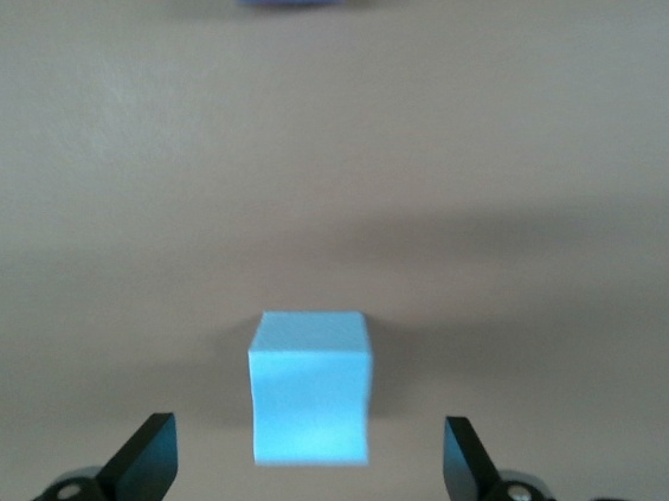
Could you estimate how far the blue block at x=310, y=386 is from the camera?
1: 13.9 centimeters 2: 21.8 centimeters
2: 21.8 centimeters
Quick one: depth of the spot at pixel x=263, y=284?
1: 65.3 centimeters 2: 27.6 centimeters 3: 18.0 centimeters 4: 42.5 centimeters
2: 27.6 centimeters
Let me check the distance from the spot at pixel x=263, y=284 to the blue block at x=310, y=386.
1: 3.8 centimeters 2: 8.0 centimeters 3: 1.8 centimeters
2: 8.0 centimeters
whether the spot at pixel x=115, y=477 is farther from the viewer than the spot at pixel x=409, y=19
1: Yes 2: No
2: No
Please compute the straight-line distance between the spot at pixel x=129, y=91 and the spot at pixel x=308, y=346.
1: 34.4 centimeters 2: 17.0 centimeters
2: 17.0 centimeters
